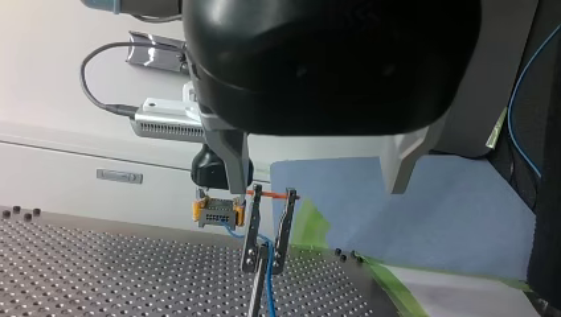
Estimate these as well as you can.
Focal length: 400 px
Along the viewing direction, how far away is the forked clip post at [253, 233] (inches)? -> It's 11.2in away.
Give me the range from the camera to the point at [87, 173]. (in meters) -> The point at [87, 173] sits about 1.065m away.
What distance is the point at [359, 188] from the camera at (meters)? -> It's 1.073m away.
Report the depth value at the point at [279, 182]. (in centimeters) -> I'd say 107.2cm.
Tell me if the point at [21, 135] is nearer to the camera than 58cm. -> No
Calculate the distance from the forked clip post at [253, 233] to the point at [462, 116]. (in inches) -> Somewhere around 43.7in.
